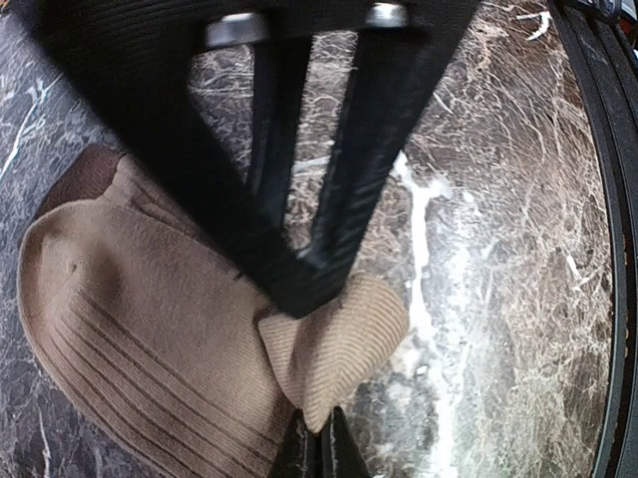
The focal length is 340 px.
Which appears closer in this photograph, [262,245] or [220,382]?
[262,245]

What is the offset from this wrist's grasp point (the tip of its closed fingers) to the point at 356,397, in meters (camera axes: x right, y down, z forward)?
(0.013, 0.002, 0.017)

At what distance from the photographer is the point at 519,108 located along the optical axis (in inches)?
5.49

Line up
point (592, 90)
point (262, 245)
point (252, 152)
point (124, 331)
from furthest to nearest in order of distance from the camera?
point (592, 90) > point (124, 331) > point (252, 152) > point (262, 245)

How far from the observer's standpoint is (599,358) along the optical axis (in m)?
0.103

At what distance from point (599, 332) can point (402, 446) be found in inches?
3.83

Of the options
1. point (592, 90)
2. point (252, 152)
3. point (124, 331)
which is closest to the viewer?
point (252, 152)

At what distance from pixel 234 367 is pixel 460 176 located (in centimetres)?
11.2

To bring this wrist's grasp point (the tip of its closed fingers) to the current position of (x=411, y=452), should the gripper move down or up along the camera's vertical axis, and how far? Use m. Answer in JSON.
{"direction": "down", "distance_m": 0.022}

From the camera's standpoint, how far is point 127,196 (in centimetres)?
12.8

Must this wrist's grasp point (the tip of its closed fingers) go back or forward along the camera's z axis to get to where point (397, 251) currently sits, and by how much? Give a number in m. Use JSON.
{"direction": "forward", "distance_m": 0.031}

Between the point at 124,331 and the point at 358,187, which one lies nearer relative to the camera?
the point at 358,187

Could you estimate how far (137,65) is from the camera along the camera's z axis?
0.115 feet

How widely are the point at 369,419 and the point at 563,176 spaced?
13.5 centimetres

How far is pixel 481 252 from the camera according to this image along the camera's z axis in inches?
4.71

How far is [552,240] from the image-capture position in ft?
0.391

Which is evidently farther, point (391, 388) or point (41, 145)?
point (41, 145)

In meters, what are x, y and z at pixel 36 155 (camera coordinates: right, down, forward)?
(-0.156, -0.048, 0.147)

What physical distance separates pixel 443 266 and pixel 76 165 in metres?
0.172

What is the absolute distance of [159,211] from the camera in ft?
0.411

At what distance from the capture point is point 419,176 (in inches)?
5.12

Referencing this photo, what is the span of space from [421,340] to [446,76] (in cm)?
12.3

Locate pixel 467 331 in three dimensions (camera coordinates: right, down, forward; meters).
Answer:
(0.056, 0.033, 0.112)

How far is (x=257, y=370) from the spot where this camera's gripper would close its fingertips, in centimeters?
2.5

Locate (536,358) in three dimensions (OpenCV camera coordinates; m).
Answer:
(0.087, 0.045, 0.106)

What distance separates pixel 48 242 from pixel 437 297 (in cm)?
16.5

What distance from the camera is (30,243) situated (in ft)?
0.398
